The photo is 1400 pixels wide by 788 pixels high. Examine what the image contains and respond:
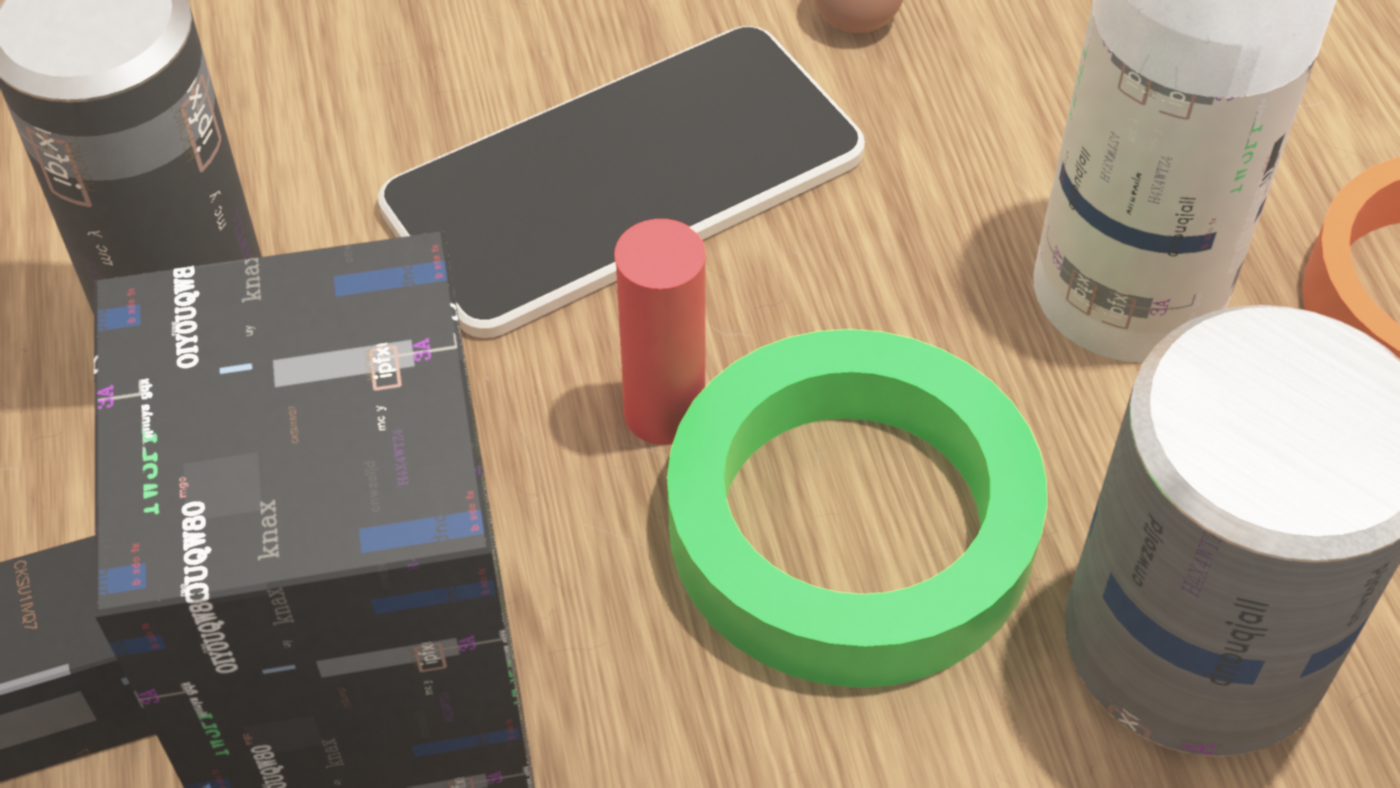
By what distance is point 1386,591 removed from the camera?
54.7cm

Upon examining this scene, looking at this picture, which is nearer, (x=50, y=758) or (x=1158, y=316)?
(x=50, y=758)

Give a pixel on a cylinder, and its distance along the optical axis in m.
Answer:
(660,325), 0.531 m

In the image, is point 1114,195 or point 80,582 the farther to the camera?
point 1114,195

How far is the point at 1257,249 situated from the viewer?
62.4 centimetres

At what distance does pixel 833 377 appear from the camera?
56.6 centimetres

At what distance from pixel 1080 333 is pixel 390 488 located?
1.063 feet

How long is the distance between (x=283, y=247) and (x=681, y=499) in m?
0.176

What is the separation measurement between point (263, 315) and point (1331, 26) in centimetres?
47.4

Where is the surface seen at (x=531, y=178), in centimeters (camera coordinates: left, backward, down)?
(5.6, -63.1, -7.2)

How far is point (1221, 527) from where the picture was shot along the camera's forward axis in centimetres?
43.4

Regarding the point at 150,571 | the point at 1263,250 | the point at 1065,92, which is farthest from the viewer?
the point at 1065,92

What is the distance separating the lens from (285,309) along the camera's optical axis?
1.136 feet

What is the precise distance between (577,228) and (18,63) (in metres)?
0.192

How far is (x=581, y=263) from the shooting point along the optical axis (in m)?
0.610

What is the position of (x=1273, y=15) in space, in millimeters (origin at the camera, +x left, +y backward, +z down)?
(-146, -485, -96)

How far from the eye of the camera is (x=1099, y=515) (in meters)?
0.490

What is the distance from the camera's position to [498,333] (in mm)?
600
